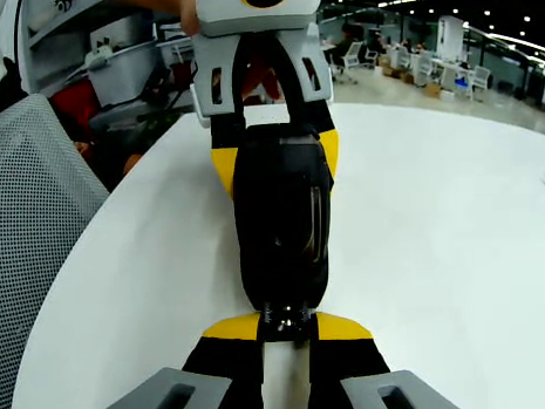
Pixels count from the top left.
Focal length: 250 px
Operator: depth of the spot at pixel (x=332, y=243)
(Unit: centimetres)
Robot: Roughly 17.1 centimetres
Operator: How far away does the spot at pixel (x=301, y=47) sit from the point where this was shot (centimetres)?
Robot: Roughly 15.0 centimetres
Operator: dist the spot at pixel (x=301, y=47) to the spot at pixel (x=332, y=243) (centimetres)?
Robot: Roughly 14.2 centimetres
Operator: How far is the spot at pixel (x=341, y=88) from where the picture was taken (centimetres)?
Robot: Roughly 315.0 centimetres
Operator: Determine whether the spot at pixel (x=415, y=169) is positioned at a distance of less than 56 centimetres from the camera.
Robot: Yes
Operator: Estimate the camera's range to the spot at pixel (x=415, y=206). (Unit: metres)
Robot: Roughly 0.194 metres
